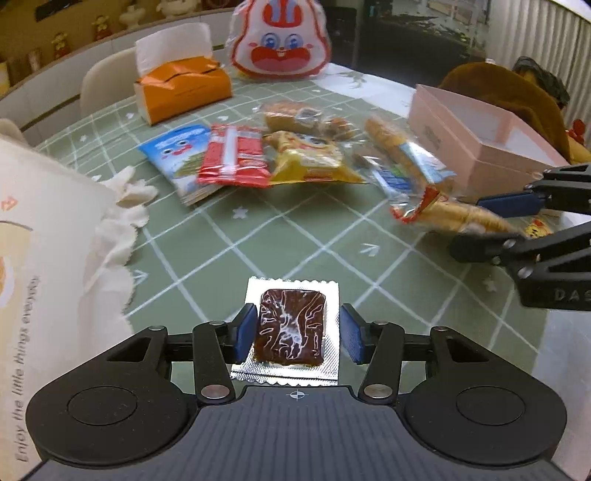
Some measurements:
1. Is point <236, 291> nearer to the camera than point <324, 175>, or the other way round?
point <236, 291>
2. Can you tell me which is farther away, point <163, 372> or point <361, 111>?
point <361, 111>
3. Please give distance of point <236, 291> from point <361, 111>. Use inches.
about 14.0 inches
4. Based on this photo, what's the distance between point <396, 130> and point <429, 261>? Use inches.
about 6.6 inches
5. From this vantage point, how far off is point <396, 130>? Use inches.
about 11.2 inches
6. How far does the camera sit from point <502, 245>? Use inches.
about 4.6 inches
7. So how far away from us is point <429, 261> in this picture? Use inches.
about 7.9 inches
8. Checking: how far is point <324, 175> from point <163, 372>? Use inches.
about 7.8 inches
